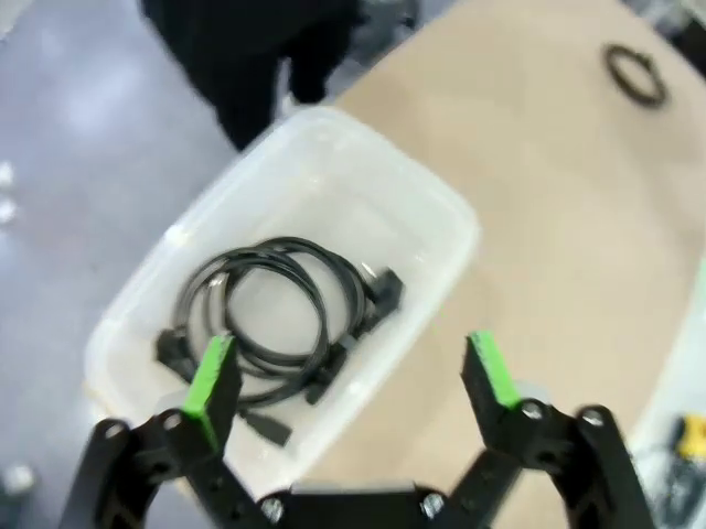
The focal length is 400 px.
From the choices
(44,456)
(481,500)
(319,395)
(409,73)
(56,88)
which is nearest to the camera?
(481,500)

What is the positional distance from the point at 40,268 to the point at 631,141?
1.92 m

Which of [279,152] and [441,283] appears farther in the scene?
[279,152]

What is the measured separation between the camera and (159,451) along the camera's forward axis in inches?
3.54

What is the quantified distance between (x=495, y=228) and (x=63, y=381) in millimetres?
1557

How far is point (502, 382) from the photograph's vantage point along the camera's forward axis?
4.37 inches

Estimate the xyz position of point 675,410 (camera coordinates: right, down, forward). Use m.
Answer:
(0.479, 0.207, 0.426)

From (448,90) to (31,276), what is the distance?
5.540ft

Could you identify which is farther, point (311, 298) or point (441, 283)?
point (311, 298)

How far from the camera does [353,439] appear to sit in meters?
0.40

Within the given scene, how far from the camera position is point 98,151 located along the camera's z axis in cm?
141.6

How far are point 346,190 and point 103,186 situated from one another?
140.7 centimetres

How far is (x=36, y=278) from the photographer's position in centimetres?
128.6

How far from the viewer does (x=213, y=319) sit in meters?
0.39

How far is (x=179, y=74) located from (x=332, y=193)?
1524 millimetres

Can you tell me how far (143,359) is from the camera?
1.185ft

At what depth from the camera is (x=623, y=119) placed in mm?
522

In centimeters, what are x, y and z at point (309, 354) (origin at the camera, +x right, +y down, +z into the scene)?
(-4.2, 8.2, 38.7)

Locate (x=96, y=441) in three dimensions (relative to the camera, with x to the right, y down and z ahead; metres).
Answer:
(-0.067, 0.045, 0.083)

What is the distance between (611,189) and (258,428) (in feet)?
1.82

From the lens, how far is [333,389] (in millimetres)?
379

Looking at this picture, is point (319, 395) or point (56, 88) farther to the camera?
point (56, 88)

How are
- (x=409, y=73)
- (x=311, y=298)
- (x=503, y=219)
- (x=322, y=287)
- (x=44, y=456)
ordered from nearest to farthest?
(x=311, y=298), (x=322, y=287), (x=503, y=219), (x=409, y=73), (x=44, y=456)
